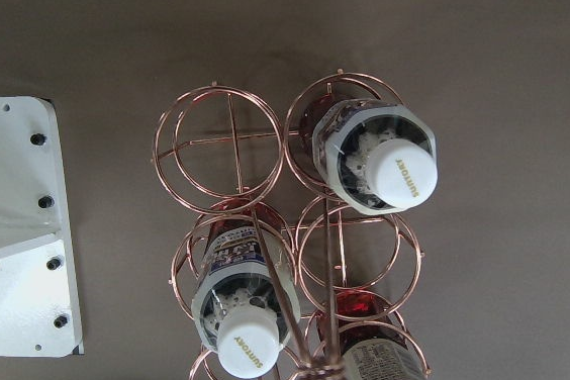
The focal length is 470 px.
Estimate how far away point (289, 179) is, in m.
0.441
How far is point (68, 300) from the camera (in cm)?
47.0
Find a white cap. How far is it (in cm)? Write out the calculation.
Location: (401, 171)
Edge pixels: (368, 157), (433, 189)
Size in the image = √((433 - 368)² + (189 - 157)²) = 72 px
Actual size ≈ 3.6 cm
Depth = focal length × actual size / size in the image = 470 × 3.6 / 72 = 23.5 cm
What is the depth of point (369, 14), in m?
0.410
